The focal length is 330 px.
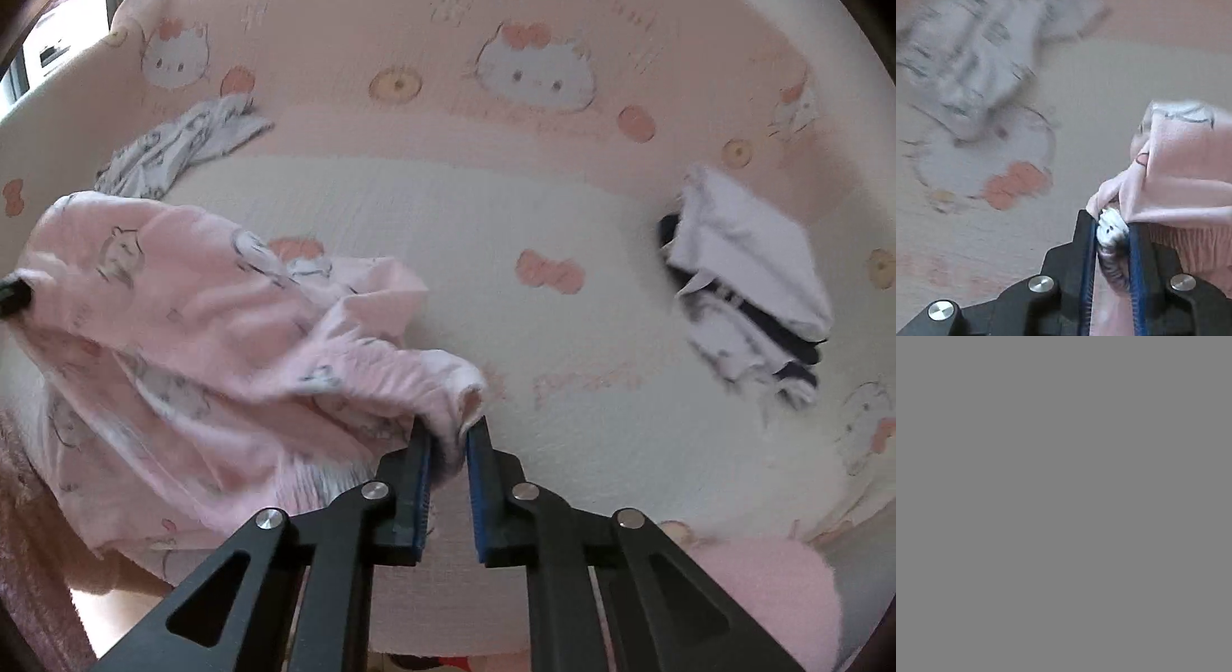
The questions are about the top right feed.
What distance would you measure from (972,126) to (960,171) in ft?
0.143

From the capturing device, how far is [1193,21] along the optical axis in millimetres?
349

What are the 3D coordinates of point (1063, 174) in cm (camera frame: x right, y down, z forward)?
(-0.1, 0.5, 24.3)

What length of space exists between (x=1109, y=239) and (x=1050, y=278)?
31mm

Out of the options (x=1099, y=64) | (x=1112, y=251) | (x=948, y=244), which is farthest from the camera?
(x=1099, y=64)

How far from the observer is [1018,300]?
0.240 feet

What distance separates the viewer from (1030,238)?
0.711ft

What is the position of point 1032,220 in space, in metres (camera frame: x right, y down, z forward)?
(-0.022, 0.036, 0.224)

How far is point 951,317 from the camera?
6.8cm

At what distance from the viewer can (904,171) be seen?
249mm

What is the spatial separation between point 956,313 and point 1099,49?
0.301m

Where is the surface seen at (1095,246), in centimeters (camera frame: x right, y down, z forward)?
(1.0, 2.5, 10.3)

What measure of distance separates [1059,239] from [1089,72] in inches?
6.54

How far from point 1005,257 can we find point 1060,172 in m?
0.075

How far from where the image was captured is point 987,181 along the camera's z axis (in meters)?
0.241

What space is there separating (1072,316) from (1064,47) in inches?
11.66

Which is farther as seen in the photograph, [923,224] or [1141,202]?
[923,224]

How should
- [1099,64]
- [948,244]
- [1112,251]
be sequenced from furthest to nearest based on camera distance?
[1099,64] > [948,244] > [1112,251]

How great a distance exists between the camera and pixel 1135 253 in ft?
0.301

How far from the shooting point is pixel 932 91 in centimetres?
29.0

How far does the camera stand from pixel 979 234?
21.9cm

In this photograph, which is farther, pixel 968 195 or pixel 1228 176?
pixel 968 195

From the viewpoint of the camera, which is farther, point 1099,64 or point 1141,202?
point 1099,64
